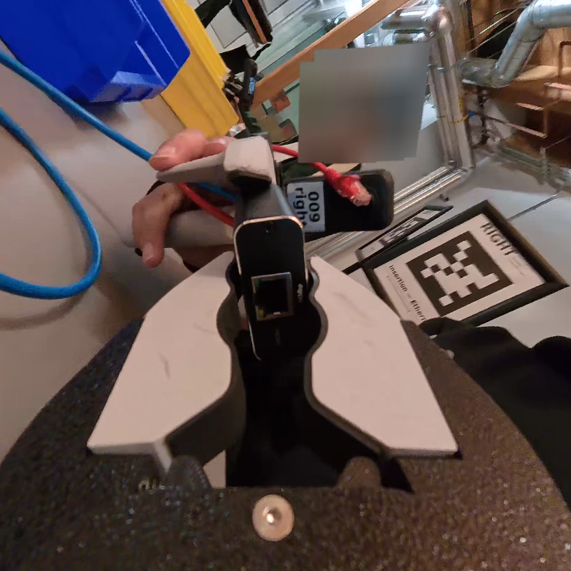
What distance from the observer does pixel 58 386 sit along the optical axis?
160 millimetres

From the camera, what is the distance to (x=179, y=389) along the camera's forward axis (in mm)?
72

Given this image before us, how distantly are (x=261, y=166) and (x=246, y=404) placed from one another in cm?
31.9

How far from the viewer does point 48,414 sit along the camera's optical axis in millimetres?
66

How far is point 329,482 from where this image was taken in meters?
0.27

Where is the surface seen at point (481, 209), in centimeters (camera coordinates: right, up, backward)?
(43.5, 16.7, -76.2)

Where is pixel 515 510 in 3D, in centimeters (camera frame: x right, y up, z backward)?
(3.6, -3.6, -5.4)

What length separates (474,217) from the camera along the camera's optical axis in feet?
2.50

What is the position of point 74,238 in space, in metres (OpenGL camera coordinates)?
(-0.141, 0.031, -0.221)

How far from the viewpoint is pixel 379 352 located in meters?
0.08

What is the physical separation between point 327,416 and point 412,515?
2.2 cm

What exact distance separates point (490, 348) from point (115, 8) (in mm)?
472

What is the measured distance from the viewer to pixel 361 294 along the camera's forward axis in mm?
103

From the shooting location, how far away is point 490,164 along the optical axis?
13.280 feet

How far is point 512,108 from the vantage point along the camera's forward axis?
11.580 feet

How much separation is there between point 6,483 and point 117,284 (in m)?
0.20

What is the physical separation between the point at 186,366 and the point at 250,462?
0.896 feet

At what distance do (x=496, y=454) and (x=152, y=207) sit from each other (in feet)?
0.68
